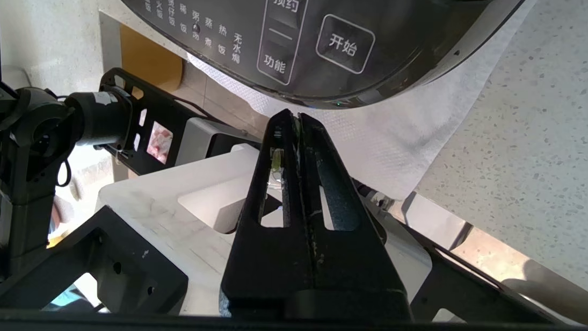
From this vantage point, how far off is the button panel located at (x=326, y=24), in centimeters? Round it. 14
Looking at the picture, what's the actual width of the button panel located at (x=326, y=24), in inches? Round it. 1
